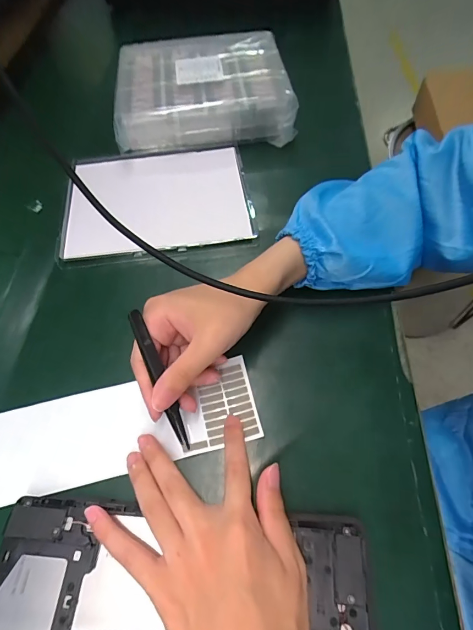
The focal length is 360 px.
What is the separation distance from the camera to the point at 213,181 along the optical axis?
0.445 meters

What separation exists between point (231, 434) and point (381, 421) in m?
0.122

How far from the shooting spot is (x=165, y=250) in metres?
0.379

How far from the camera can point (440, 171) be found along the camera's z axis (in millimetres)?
329

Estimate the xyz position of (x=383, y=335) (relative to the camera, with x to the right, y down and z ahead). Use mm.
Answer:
(135, 19, 331)

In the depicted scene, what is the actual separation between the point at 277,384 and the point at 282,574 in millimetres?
138

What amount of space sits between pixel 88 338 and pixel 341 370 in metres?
0.226

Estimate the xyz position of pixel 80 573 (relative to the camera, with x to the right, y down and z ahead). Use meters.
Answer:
(-0.101, 0.167, 0.234)

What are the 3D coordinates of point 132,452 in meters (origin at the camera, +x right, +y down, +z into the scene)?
(-0.080, 0.106, 0.279)

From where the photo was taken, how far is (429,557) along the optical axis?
24.6cm

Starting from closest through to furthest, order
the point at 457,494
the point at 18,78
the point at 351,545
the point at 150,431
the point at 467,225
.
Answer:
1. the point at 351,545
2. the point at 150,431
3. the point at 467,225
4. the point at 457,494
5. the point at 18,78

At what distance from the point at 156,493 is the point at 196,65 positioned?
1.614 ft

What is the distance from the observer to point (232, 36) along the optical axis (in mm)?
490

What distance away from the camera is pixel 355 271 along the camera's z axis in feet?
1.027

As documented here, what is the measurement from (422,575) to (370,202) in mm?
291

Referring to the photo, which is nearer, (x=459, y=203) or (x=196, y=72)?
(x=459, y=203)

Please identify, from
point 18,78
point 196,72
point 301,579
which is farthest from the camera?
point 18,78

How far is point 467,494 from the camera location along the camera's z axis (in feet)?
1.190

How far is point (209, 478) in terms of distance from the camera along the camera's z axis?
10.78 inches

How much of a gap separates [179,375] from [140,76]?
42.1cm

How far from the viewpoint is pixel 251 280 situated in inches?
11.22

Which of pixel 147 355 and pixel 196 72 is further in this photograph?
pixel 196 72

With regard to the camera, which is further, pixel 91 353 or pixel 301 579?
pixel 91 353
